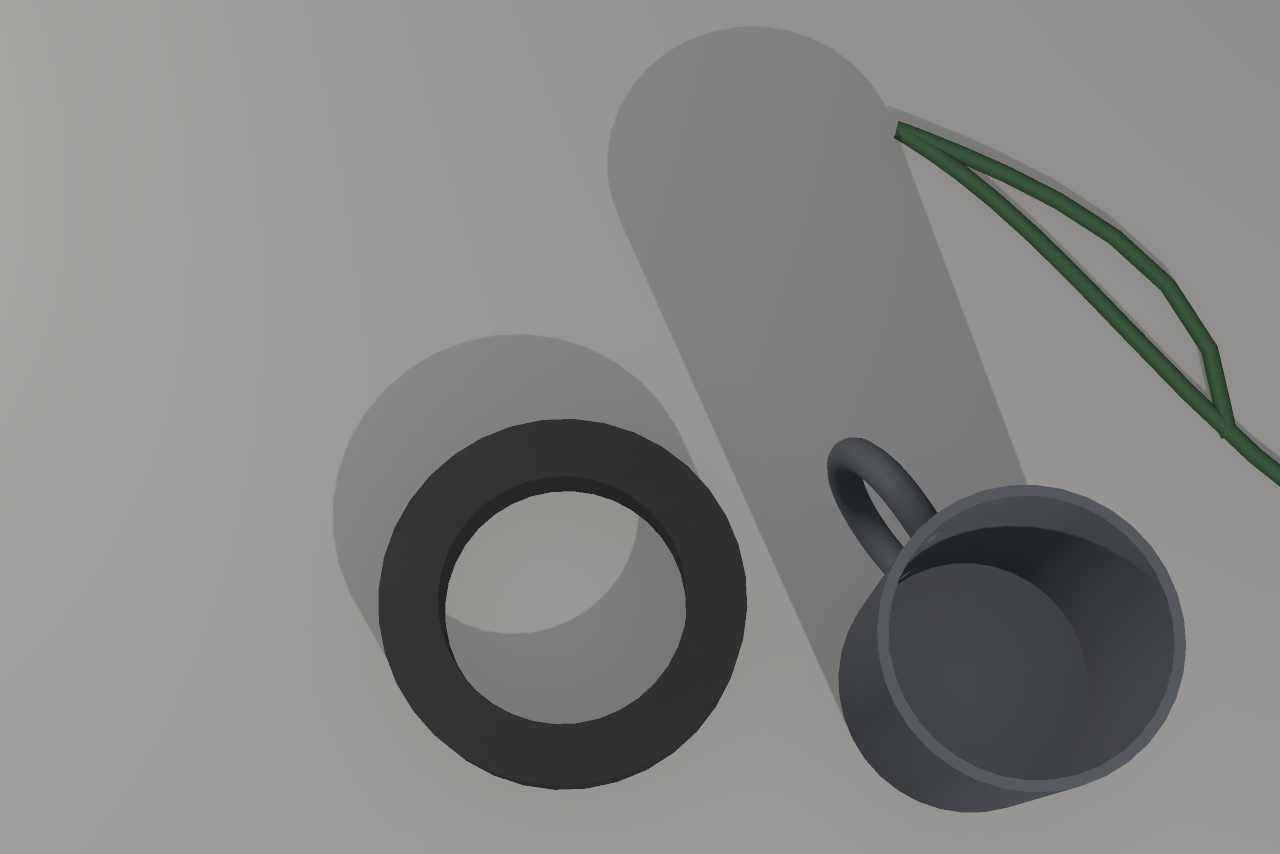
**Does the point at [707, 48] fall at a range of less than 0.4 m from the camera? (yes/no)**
no

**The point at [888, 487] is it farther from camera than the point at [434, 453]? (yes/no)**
no

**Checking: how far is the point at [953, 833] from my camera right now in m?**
0.653 m

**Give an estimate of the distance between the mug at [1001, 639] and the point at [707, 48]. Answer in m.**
0.219 m

